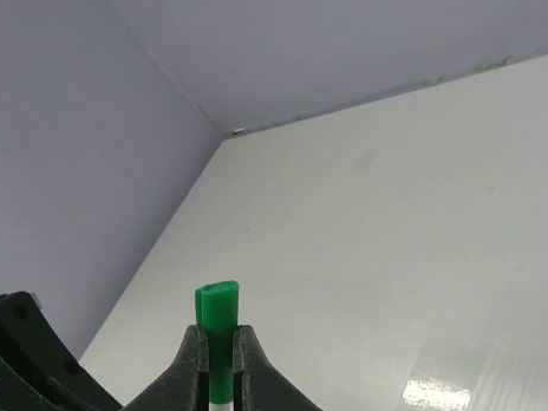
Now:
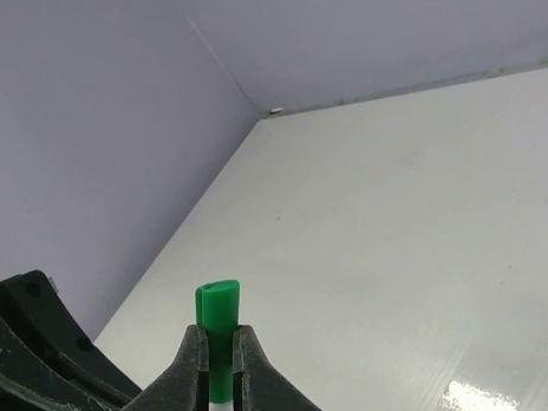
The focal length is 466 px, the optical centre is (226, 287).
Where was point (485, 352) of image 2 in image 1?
[439, 345]
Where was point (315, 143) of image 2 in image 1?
[276, 158]
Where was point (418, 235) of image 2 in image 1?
[374, 239]
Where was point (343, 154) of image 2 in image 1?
[301, 167]
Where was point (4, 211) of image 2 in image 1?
out of view
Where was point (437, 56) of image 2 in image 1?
[382, 69]
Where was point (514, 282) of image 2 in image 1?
[461, 277]
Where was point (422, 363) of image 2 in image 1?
[382, 360]
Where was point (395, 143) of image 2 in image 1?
[348, 154]
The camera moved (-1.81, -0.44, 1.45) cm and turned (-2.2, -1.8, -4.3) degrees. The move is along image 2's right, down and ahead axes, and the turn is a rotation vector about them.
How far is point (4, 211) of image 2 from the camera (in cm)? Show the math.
In image 1: out of view, so can't triangulate
Depth by eye ≈ 66.9 cm
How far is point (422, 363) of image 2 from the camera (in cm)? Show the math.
In image 1: (382, 360)
Lens distortion: small
With the camera's turn undone = (382, 360) rotated by (2.2, 1.8, 4.3) degrees = (392, 355)
Disparity in x = 392 - 422 = -30 px
Pixels from centre = 392 - 226 = 166 px
Depth = (focal length · move right - pixels from centre · move ahead) / disparity = (466 · (-1.81) - 166 · 1.45) / (-30) = (-843.46 - 240.7) / (-30) = -1084.16 / (-30) = 36.1 cm
